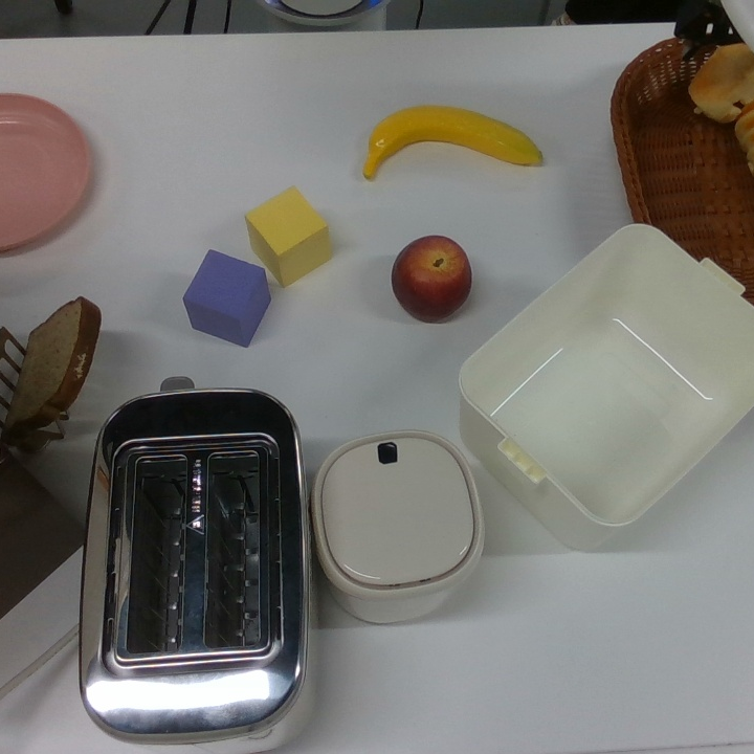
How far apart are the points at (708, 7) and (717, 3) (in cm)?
0.9
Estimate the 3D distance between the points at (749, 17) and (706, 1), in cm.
11.1
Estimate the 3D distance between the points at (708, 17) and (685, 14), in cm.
4.2
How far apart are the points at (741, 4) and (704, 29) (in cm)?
15.5
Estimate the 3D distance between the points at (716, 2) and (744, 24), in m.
0.107
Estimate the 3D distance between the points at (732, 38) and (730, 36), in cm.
0.3
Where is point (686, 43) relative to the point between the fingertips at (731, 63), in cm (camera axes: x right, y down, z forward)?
-5.3, -1.1, -2.5
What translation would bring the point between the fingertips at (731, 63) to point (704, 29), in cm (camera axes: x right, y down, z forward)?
-4.4, -1.5, -5.0
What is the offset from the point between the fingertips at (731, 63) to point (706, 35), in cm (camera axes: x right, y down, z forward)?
-4.5, -0.7, -5.8
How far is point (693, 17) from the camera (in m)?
0.859
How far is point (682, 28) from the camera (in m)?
0.880
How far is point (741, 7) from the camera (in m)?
0.744
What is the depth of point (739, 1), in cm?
74.4
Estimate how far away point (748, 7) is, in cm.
74.2
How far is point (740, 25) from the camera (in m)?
0.754
